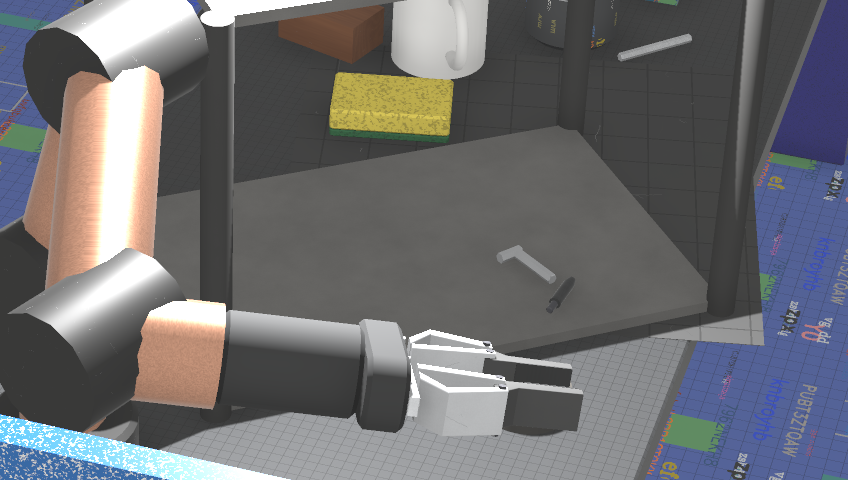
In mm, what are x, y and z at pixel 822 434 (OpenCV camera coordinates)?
(460, 225, 3243)

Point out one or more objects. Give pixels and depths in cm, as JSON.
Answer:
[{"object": "plug", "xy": [561, 294], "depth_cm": 207.9}]

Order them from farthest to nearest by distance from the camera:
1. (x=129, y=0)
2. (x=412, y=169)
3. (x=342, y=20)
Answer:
(x=342, y=20), (x=412, y=169), (x=129, y=0)

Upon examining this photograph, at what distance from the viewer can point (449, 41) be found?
2348mm

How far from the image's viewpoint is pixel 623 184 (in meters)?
2.243

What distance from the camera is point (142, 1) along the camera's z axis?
1.702 metres

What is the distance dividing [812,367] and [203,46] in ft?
5.774

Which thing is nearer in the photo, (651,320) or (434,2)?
(651,320)

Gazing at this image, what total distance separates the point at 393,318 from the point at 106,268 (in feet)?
1.732

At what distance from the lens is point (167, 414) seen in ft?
6.448

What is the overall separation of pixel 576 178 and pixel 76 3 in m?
1.909

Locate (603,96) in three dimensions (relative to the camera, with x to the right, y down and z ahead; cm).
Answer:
(15.1, -12.0, 235.7)

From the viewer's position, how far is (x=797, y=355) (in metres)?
3.372

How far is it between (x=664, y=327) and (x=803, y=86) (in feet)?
5.452

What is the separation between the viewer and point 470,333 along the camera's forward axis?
204.7 centimetres

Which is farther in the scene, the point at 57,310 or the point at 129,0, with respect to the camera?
the point at 129,0

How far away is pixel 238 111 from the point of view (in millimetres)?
2311

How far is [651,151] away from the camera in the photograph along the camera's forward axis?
2.287 metres
